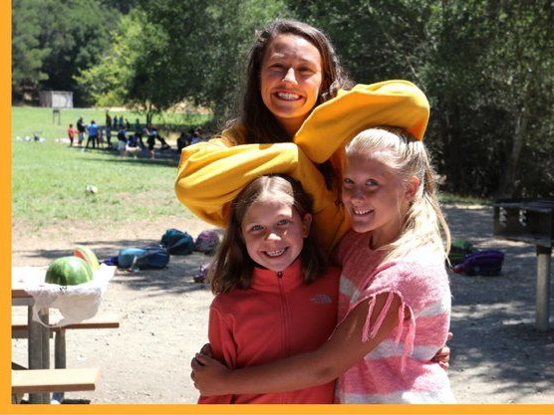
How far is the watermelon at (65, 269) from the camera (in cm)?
500.8
